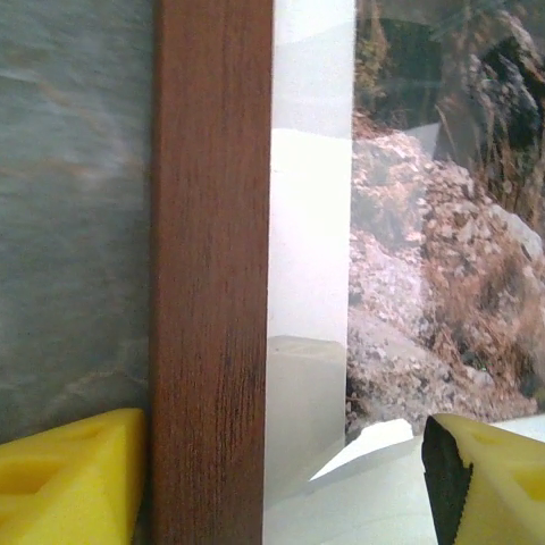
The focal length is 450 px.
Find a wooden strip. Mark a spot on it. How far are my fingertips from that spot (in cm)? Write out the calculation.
Where the fingertips would meet: at (288, 438), depth ≈ 9.4 cm
Wooden strip: at (211, 169), depth ≈ 8.4 cm
Forward = object depth - fingertip depth = 8.4 - 9.4 = -1.0 cm
Right of the fingertips ≈ -1.5 cm
Down from the fingertips ≈ -5.4 cm
Distance = sqrt(forward^2 + right^2 + down^2) = sqrt((-1.0)^2 + (-1.5)^2 + (-5.4)^2) = 5.7 cm
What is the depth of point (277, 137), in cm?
10.2
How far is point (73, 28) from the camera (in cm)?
8.6
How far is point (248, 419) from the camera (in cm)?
8.6
